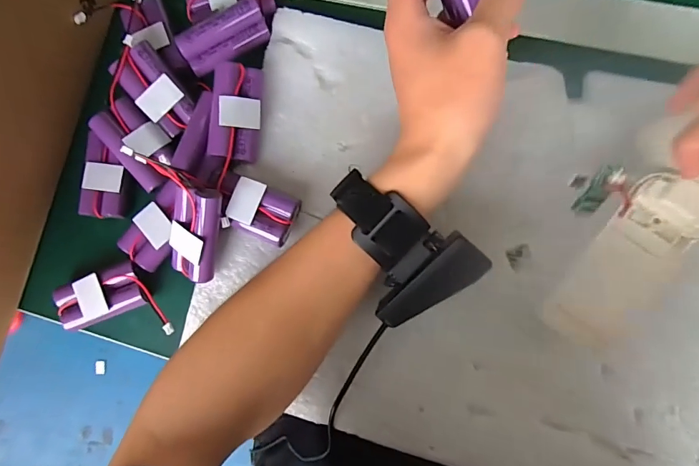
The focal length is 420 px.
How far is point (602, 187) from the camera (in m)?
0.246
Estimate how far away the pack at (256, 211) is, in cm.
29.3
